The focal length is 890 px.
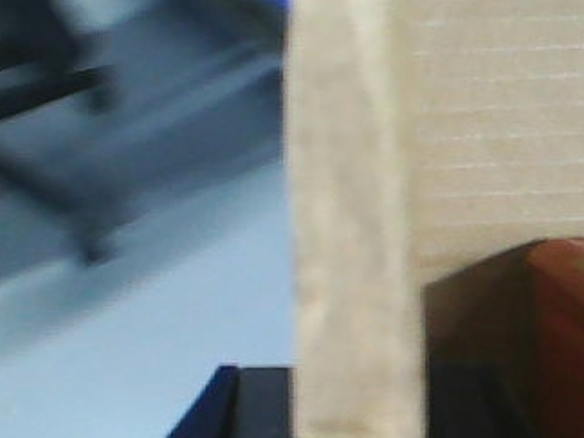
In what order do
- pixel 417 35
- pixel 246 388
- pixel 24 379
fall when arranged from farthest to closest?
pixel 24 379 → pixel 417 35 → pixel 246 388

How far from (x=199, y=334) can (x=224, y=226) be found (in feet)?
0.622

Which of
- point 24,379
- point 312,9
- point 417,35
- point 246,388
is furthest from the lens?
point 24,379

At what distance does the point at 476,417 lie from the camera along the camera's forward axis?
0.090m

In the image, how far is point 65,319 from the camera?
4.084 feet

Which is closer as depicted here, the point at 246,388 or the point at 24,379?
the point at 246,388

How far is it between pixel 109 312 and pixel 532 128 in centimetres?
107.4

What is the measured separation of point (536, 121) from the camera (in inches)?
9.45

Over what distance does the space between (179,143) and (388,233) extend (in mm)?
1336

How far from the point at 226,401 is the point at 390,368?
28 mm

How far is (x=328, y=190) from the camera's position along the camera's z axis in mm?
77

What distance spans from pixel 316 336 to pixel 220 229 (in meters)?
1.296

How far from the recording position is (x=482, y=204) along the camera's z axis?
0.244 metres

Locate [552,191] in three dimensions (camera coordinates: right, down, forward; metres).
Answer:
(0.071, -0.007, 0.241)

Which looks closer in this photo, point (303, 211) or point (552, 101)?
point (303, 211)

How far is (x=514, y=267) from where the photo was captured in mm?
245

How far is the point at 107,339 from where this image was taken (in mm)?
1226

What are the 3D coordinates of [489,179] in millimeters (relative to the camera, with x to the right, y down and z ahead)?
(54, -11, 243)

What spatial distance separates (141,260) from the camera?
1.304 meters

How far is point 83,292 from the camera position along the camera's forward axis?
1.274 metres

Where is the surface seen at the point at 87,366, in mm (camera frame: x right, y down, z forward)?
(-268, 194, 1207)
